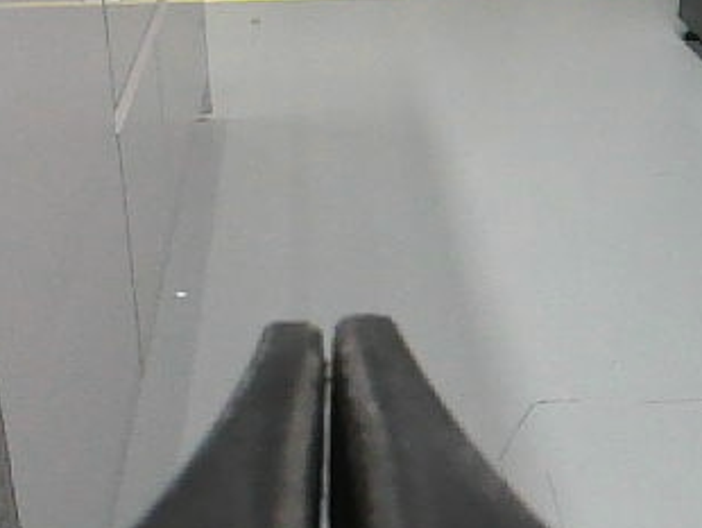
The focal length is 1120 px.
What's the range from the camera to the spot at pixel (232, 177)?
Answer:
2.17 m
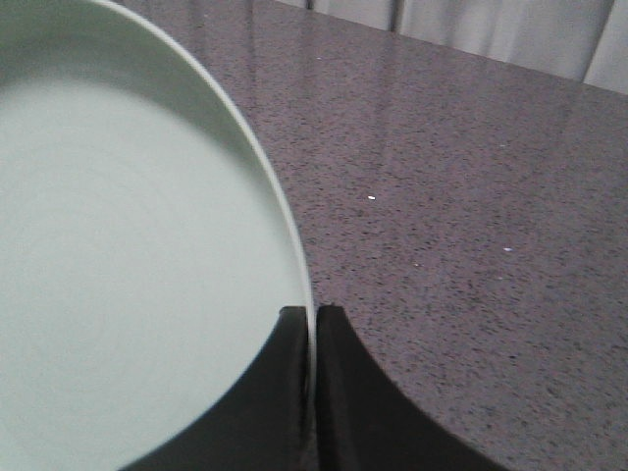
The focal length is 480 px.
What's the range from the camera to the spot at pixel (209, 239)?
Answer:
0.14 m
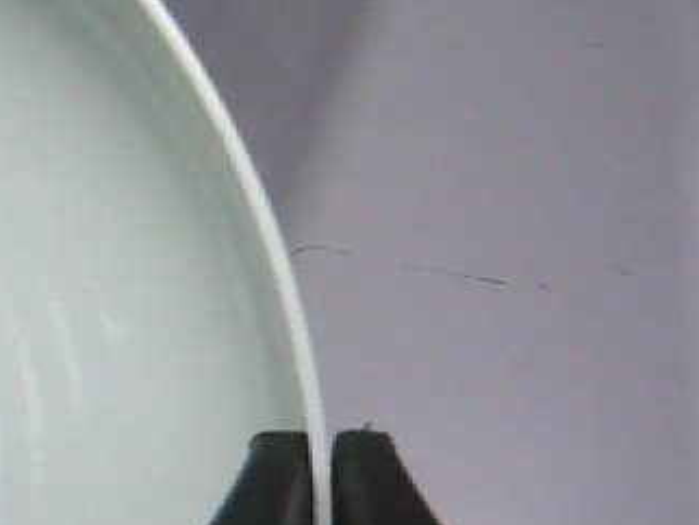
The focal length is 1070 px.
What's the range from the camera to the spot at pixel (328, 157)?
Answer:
1.81 m
